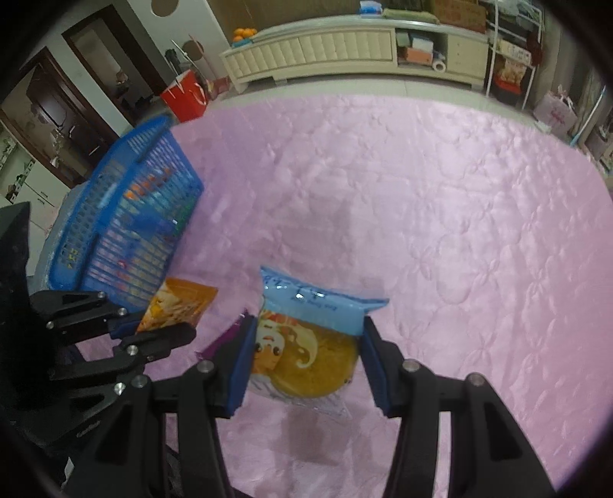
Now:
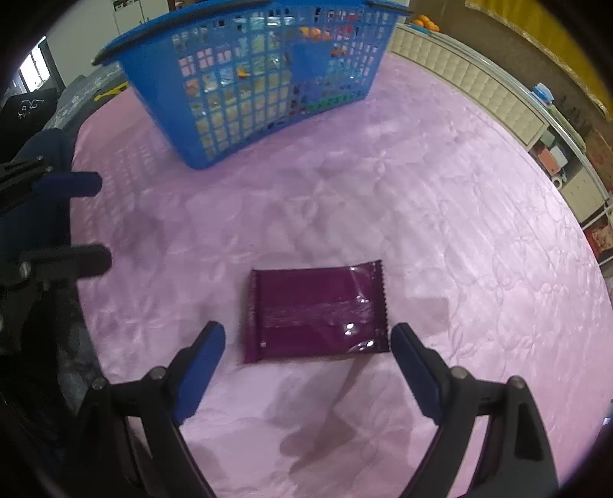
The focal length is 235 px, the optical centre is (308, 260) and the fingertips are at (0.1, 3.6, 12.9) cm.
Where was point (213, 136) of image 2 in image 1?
[141, 300]
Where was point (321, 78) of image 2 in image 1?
[162, 218]
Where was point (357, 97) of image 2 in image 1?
[198, 192]
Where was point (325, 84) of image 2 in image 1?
[170, 211]
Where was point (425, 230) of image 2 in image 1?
[268, 263]
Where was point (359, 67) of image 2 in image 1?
[183, 173]
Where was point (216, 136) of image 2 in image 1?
[143, 298]
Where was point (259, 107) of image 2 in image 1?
[147, 268]
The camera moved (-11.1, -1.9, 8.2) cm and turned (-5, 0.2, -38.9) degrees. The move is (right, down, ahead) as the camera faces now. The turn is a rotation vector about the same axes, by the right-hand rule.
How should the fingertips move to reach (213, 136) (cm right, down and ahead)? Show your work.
Same point in image 1: (141, 300)
Lens distortion: too large to triangulate
Depth ≈ 13.6 cm
Right of the camera ≈ -6.5 cm
Down from the camera ≈ -8.6 cm
From the fingertips = (right, down, depth) − fingertips = (-6.5, -8.6, 13.6) − (0.1, 3.6, 12.9) = (-6.6, -12.2, 0.7) cm
Between the fingers? no
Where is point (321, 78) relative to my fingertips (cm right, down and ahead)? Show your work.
Same point in image 1: (162, 218)
Lens distortion: too large to triangulate
Depth ≈ 14.4 cm
Right of the camera ≈ 1.0 cm
Down from the camera ≈ -14.5 cm
From the fingertips = (right, down, depth) − fingertips = (1.0, -14.5, 14.4) − (0.1, 3.6, 12.9) = (0.9, -18.1, 1.5) cm
Between the fingers? no
